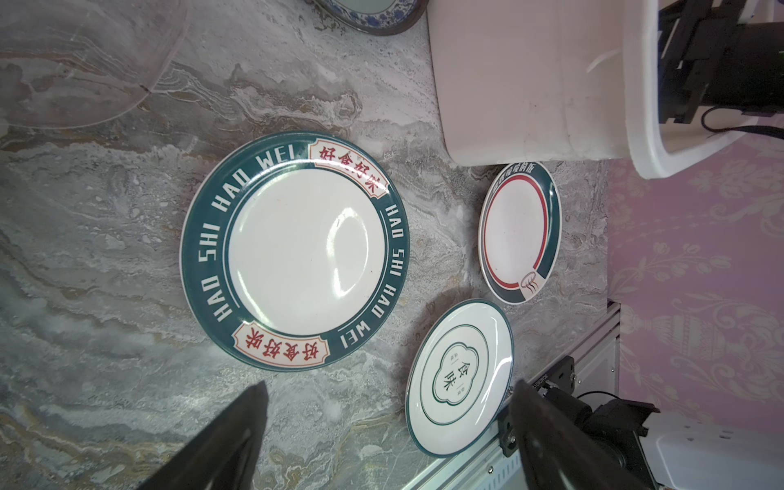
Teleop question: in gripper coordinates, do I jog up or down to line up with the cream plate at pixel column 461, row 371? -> Down.
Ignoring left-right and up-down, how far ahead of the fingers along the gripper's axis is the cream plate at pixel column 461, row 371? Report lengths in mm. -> ~179 mm.
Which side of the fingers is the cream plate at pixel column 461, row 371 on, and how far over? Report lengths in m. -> 0.095 m right.
